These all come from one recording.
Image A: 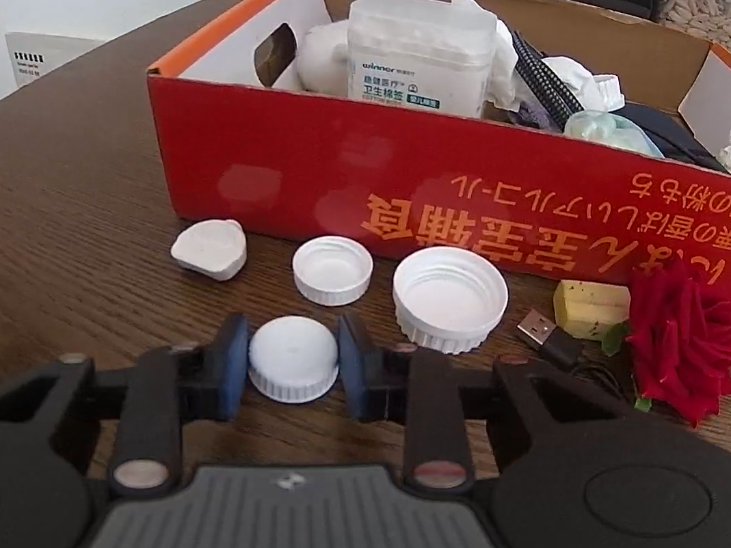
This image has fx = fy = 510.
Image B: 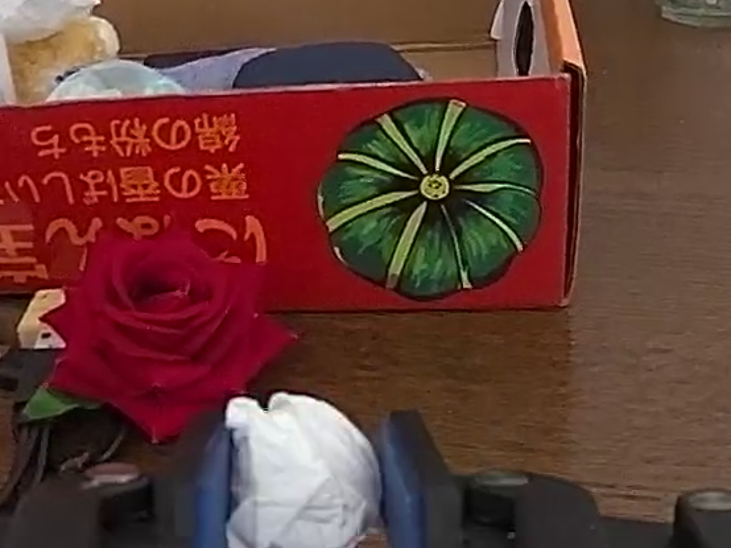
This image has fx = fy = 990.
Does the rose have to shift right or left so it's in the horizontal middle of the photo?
Right.
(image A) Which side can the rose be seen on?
Right.
